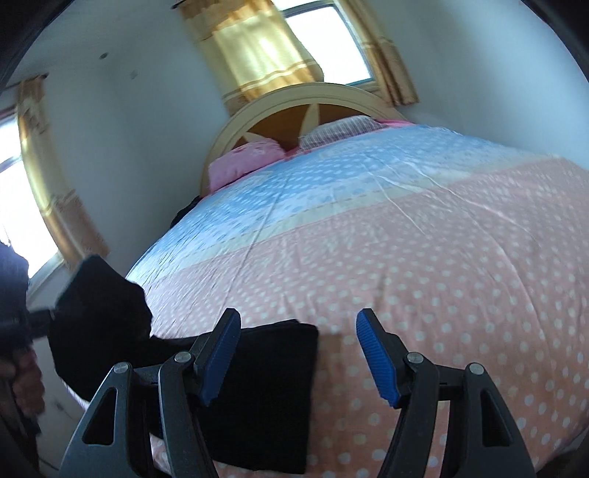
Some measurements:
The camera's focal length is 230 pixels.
Work out how far the pants at (258, 396) is from the headboard at (305, 99). (Unit: feet) Round it. Number only.
=> 6
the depth at the headboard at (305, 99)? (Unit: feet) Round it. Number only.
=> 5
Say how far the bedspread at (441, 275) is from the point at (158, 230). (Unit: feet) Round it. Number only.
=> 8
which one is more distant the pants at (258, 396) or the bedspread at (441, 275)
=> bedspread
Find the real distance, not the image one, between the point at (270, 123) and the point at (366, 378). (Unit: feet) Round it. Number only.
=> 6
what is the distance from camera to the point at (270, 123) minus the distance to the point at (354, 430)
(Unit: feet) Round it. Number only.
=> 5
The point at (122, 241): less than 11 feet from camera?
=> yes
